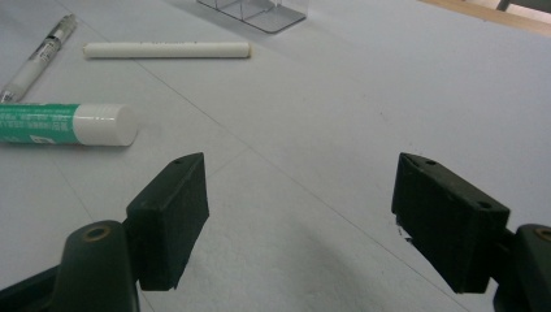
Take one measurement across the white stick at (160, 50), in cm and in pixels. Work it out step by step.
True size ≈ 14.6 cm
Opposite edges: (83, 50), (250, 50)
Size in pixels = 250 − 83 = 167 px
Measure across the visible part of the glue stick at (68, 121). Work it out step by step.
True size ≈ 2.3 cm
Opposite edges: (68, 143), (69, 104)
Size in pixels = √((69 − 68)² + (143 − 104)²) = 39 px
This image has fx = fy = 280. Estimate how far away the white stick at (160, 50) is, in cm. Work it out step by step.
Distance from the camera = focal length × true size ÷ size in pixels = 280 × 14.6 ÷ 167 = 24.5 cm
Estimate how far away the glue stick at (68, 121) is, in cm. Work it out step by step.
Distance from the camera = focal length × true size ÷ size in pixels = 280 × 2.3 ÷ 39 = 16.5 cm
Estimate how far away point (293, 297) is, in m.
0.122
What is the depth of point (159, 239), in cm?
6.6
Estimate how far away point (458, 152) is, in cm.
17.8
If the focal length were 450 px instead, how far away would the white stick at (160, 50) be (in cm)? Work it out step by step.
Distance from the camera = focal length × true size ÷ size in pixels = 450 × 14.6 ÷ 167 = 39.3 cm
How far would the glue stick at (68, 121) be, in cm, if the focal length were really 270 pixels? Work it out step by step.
Distance from the camera = focal length × true size ÷ size in pixels = 270 × 2.3 ÷ 39 = 15.9 cm
